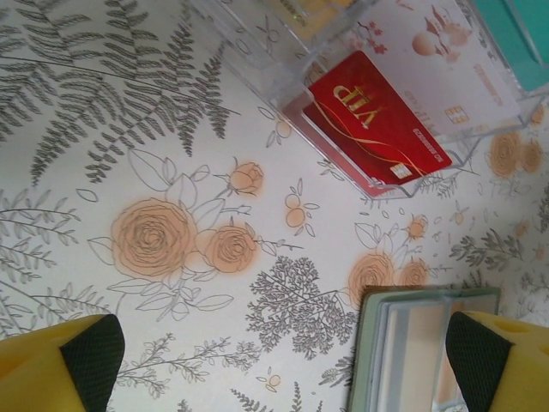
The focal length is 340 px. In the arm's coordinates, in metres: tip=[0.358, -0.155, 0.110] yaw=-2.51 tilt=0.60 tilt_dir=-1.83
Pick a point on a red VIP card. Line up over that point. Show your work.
Red VIP card: pixel (377, 120)
Going straight down, the gripper lands at: (199, 259)
Offset right in the image ≈ 0.085 m
Offset up in the image ≈ 0.070 m
Image right, in the arm's axes = (cos(yaw), sin(yaw)) = (cos(-2.51), sin(-2.51)) = (-0.807, -0.590)
Image up, in the arm's axes = (-sin(yaw), cos(yaw)) = (0.590, -0.807)
Move = offset right * image right + offset up * image up = 0.085 * (-0.807, -0.590) + 0.070 * (0.590, -0.807) = (-0.027, -0.107) m
Goal = tip + move = (0.358, -0.155) + (-0.027, -0.107) = (0.331, -0.262) m
Distance to move = sqrt((-0.027)^2 + (-0.107)^2) = 0.110 m
Already lined up (within 0.02 m)? 0.110 >= 0.02, so no
